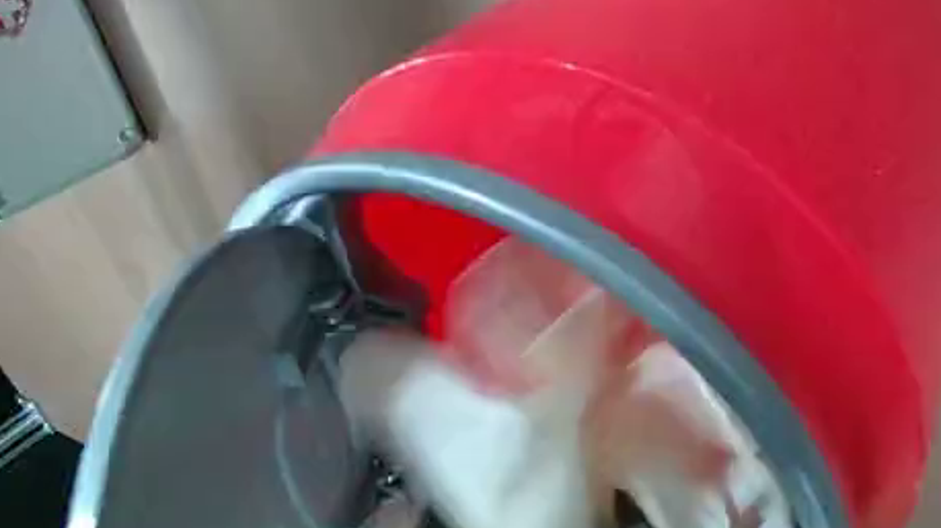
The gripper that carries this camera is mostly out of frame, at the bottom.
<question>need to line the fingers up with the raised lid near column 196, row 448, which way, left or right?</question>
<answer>Left.</answer>
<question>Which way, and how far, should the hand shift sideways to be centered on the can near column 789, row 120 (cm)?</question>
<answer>5.0 cm right.</answer>
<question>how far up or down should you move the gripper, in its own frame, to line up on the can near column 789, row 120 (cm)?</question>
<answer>7.9 cm up.</answer>
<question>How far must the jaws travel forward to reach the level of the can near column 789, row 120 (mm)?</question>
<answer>16 mm.</answer>
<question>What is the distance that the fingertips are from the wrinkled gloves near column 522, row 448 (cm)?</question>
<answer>1.7 cm.</answer>
